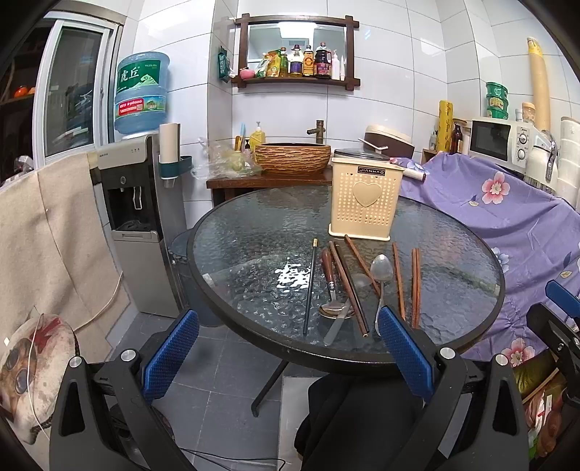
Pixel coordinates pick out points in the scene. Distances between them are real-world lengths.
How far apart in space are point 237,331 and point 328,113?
1335mm

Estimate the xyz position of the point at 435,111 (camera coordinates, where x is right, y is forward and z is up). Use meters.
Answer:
(1.013, 1.091, 0.920)

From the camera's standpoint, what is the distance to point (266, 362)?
0.88 meters

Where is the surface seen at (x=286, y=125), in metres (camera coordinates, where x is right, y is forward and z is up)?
(-0.018, 1.233, 0.725)

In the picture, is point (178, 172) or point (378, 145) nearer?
point (178, 172)

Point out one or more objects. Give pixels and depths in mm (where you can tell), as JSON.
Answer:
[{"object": "steel spoon", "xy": [382, 275], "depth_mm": 318}, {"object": "round glass table", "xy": [253, 232]}, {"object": "cream utensil holder", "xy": [365, 203], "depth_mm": 409}, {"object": "microwave", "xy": [502, 139]}, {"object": "wood-handled spoon", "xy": [330, 286], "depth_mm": 302}, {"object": "woven basin", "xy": [293, 157], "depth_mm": 928}]

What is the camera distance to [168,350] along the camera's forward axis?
0.07 meters

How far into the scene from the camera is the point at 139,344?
2.882 feet

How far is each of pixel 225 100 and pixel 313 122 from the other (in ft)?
1.80

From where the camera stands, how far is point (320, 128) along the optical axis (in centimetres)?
115.3

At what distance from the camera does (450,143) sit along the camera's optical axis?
3.305 feet

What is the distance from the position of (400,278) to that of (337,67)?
1266mm

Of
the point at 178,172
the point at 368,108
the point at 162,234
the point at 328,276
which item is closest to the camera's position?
the point at 328,276

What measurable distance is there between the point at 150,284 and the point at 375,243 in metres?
1.05

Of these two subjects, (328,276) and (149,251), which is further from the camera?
(149,251)

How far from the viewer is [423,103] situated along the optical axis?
1.08 metres

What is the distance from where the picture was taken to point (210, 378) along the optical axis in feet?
2.59

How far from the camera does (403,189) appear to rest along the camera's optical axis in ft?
2.96
